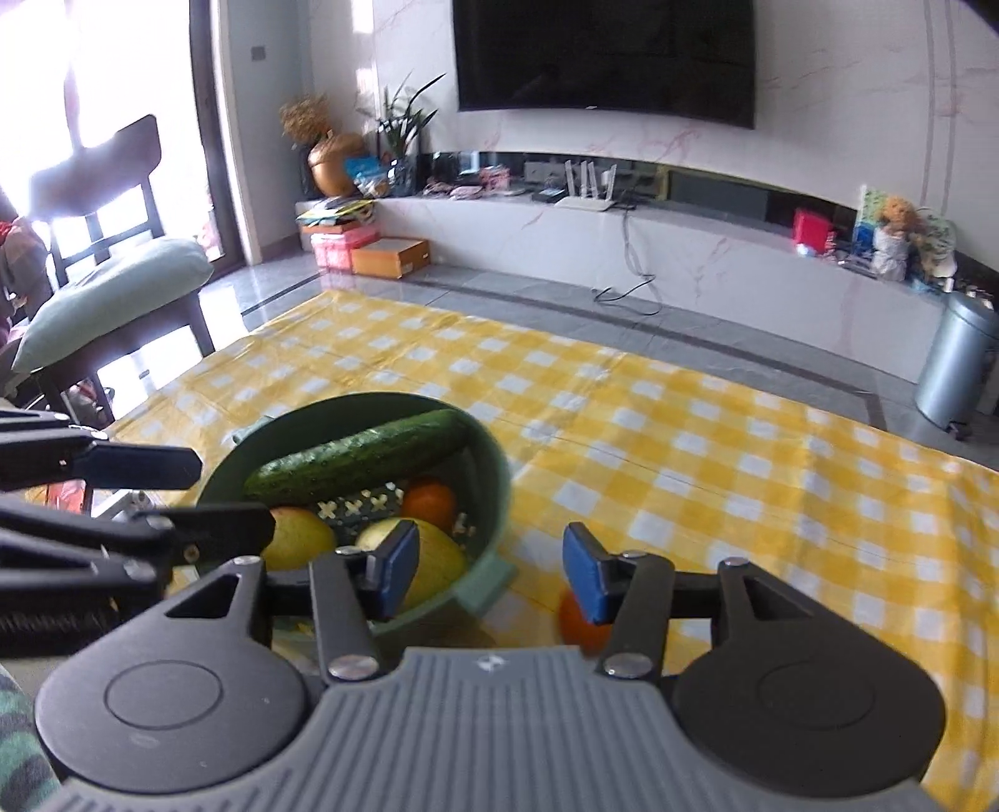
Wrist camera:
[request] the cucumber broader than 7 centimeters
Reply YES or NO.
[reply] NO
